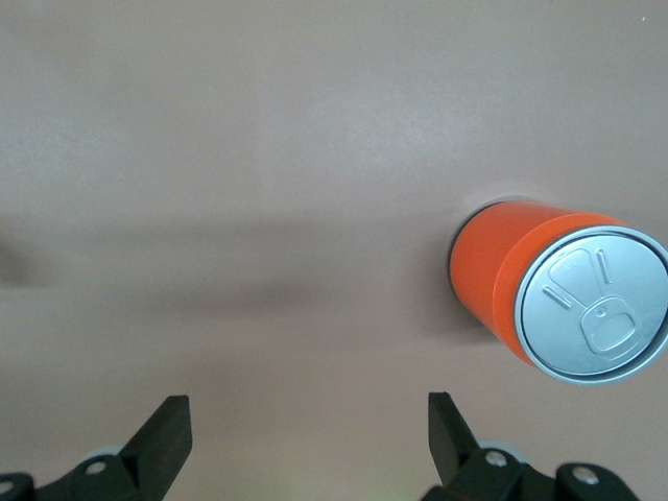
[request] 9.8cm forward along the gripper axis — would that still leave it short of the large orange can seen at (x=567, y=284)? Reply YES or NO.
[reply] YES.
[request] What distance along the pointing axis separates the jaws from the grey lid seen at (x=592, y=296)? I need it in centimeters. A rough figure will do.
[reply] 22cm.
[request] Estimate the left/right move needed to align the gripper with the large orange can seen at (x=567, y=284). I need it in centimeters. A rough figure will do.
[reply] Right 24cm.
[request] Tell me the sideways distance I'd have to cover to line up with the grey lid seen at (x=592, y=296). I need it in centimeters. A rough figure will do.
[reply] Right 26cm.
